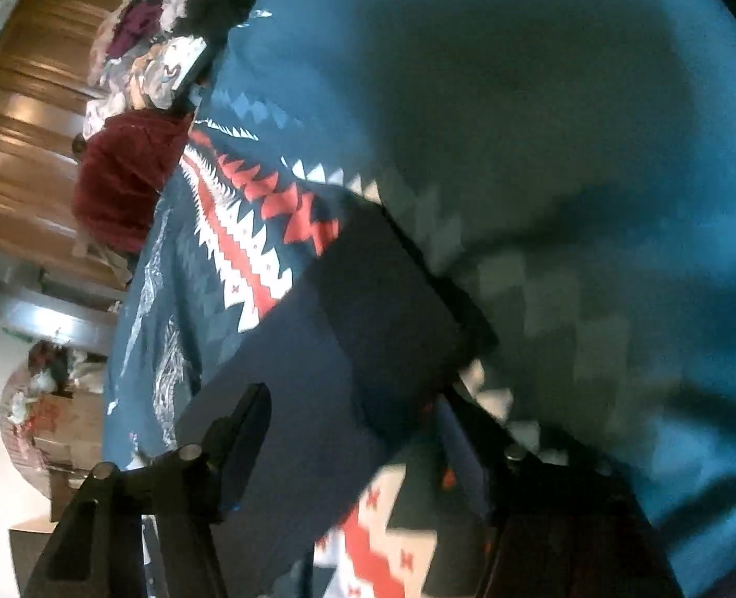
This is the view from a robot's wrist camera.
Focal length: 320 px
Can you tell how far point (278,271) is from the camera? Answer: 214 millimeters
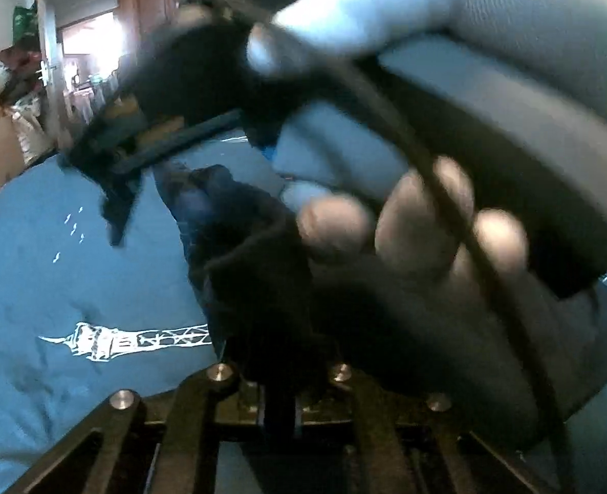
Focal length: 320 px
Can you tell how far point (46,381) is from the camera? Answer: 171 millimeters
